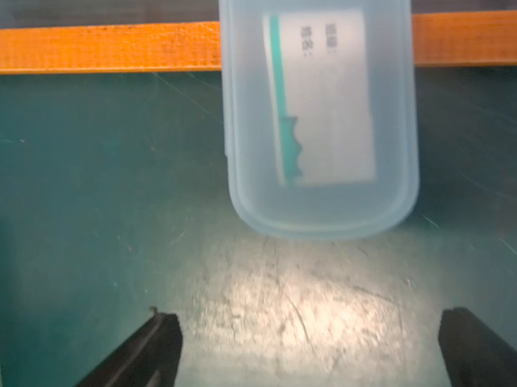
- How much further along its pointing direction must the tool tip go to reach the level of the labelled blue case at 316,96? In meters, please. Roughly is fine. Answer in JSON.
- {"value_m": 0.06}
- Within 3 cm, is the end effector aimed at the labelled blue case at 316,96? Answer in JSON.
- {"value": false}
